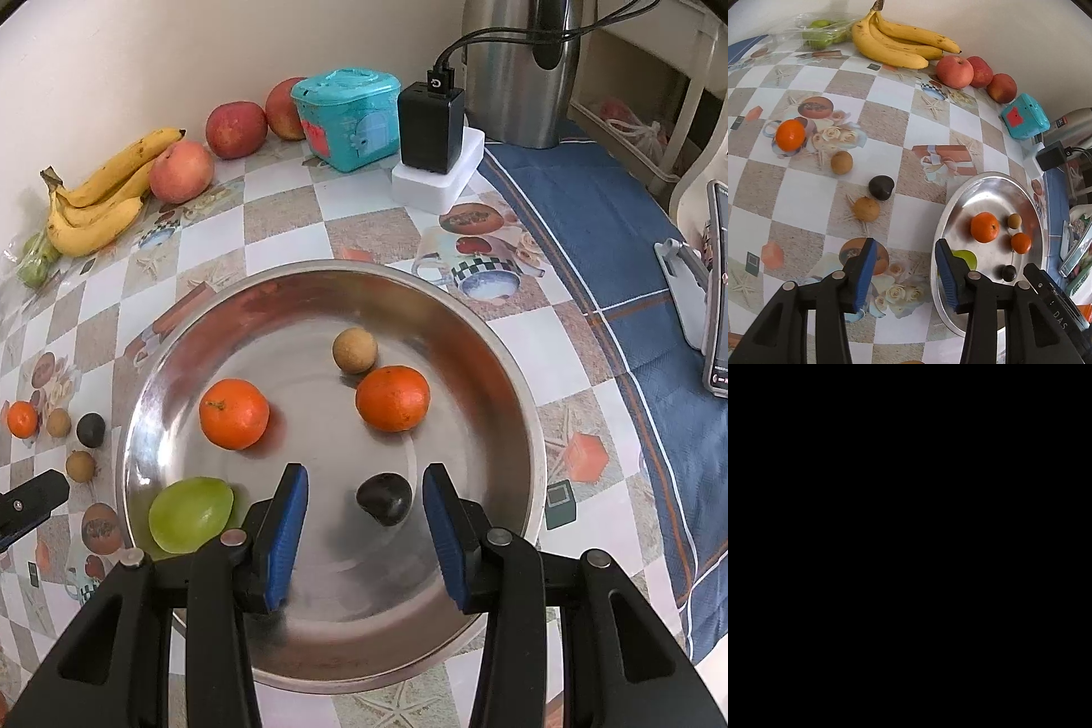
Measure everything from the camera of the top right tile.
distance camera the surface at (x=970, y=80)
27.6 cm
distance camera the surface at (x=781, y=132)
14.1 cm
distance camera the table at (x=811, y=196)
16.3 cm
